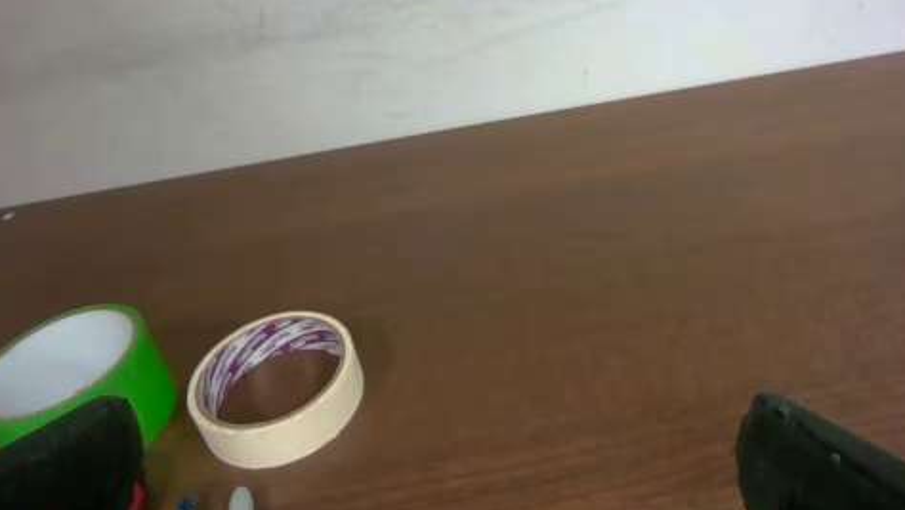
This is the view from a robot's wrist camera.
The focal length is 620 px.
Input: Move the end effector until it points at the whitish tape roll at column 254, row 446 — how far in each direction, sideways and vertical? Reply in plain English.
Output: 9.2 centimeters to the left and 16.3 centimeters down in the gripper's own frame.
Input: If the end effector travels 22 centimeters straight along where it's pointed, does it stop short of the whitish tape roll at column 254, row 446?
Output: Nope.
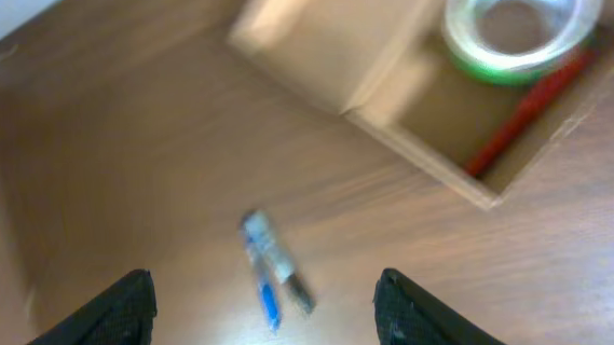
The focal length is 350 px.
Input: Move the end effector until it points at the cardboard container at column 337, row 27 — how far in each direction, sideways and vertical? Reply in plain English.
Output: 7.3 centimeters to the right and 3.6 centimeters up in the gripper's own frame.
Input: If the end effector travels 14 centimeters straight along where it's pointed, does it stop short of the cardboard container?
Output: Yep.
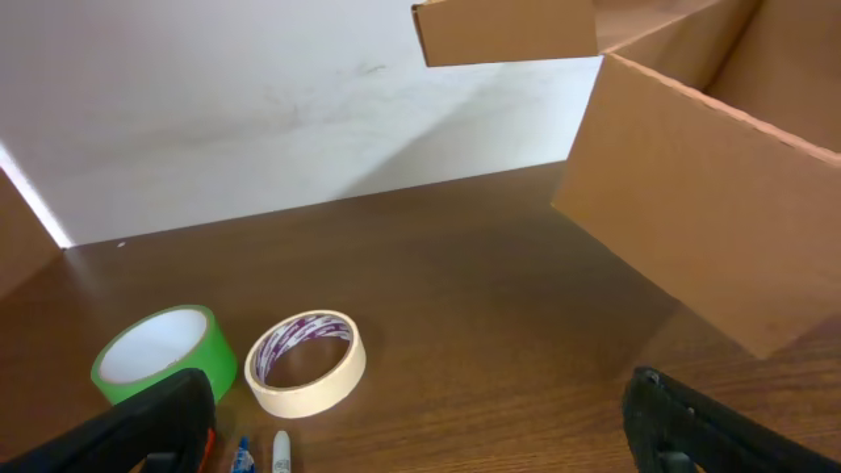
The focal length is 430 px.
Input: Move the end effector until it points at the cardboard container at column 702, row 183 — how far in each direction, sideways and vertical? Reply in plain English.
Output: 12.2 centimeters to the right and 1.3 centimeters up in the gripper's own frame.
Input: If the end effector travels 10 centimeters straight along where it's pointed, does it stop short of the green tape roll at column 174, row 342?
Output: Yep.
